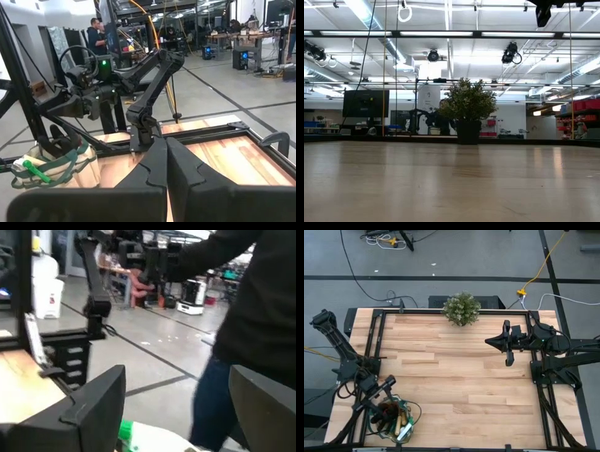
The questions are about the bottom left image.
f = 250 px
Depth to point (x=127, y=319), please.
186.3 in
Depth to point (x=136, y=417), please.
74.8 in
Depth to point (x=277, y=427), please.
2.8 in
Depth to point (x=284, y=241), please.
21.3 in
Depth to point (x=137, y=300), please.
26.7 in
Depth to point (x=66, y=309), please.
181.1 in
